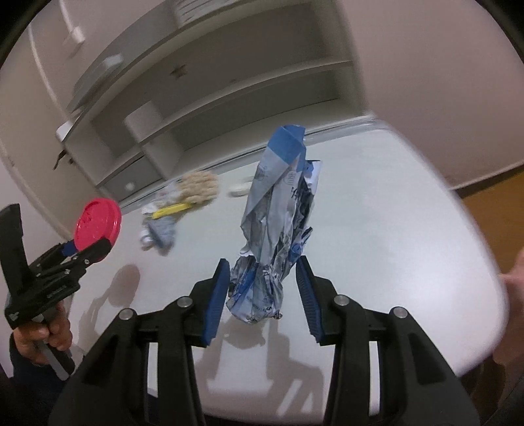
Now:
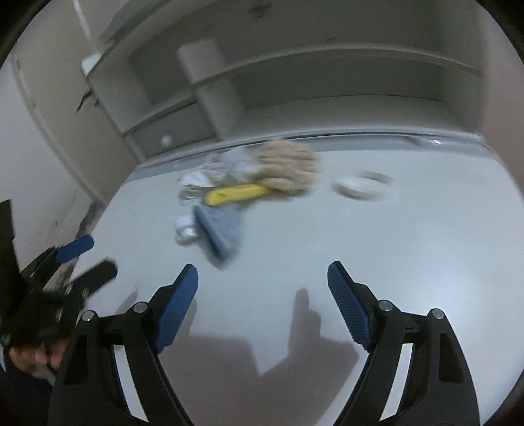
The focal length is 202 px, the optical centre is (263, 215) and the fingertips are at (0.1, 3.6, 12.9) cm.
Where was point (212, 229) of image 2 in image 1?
[156, 231]
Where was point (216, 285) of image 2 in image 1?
[162, 266]
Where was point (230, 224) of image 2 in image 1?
[166, 227]
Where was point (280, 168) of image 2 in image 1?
[191, 190]
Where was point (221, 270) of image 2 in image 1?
[165, 256]
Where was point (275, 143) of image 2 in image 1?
[188, 175]
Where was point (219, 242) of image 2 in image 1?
[161, 239]
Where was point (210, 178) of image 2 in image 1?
[158, 205]
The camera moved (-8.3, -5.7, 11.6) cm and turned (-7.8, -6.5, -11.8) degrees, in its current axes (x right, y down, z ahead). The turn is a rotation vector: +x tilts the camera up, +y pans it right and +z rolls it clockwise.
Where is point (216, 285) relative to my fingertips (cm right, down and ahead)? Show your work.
Match in image 1: (162, 266)
Lens distortion: noticeable, but triangulation still works here
Without the rotation = (162, 266) rotated by (7.8, 6.5, 11.8) degrees = (186, 218)
Parallax in y = 218 - 285 = -67 px
Pixels from centre = 218 - 215 = 3 px
Depth = (focal length * move down - pixels from centre * move ahead) / parallax = (202 * (-5.7) - 3 * 11.6) / (-67) = (-1151.4 - 34.8) / (-67) = -1186.2 / (-67) = 17.7 cm
Right of the camera ≈ -4.4 cm
Down from the camera ≈ 6.6 cm
From the fingertips = (right, down, depth) - fingertips = (-4.4, 6.6, 17.7) - (0.1, 3.6, 12.9) = (-4.5, 3.0, 4.8) cm
Between the fingers? no
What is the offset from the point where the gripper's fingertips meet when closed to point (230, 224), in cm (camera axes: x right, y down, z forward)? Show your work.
Match in image 1: (166, 227)
Lens distortion: small
Without the rotation = (166, 227) rotated by (7.8, 6.5, 11.8) degrees = (195, 183)
Parallax in y = 183 - 224 = -41 px
Pixels from centre = 183 - 215 = -32 px
Depth = (focal length * move down - pixels from centre * move ahead) / parallax = (202 * (-5.7) - (-32) * 11.6) / (-41) = (-1151.4 - (-371.2)) / (-41) = -780.2 / (-41) = 19.0 cm
Right of the camera = (x - centre x) * depth / focal length = (230 - 263) * 19.0 / 202 = -3.1 cm
Down from the camera = (y - centre y) * depth / focal length = (224 - 215) * 19.0 / 202 = 0.8 cm
From the fingertips = (right, down, depth) - fingertips = (-3.1, 0.8, 19.0) - (0.1, 3.6, 12.9) = (-3.2, -2.8, 6.1) cm
Between the fingers? no
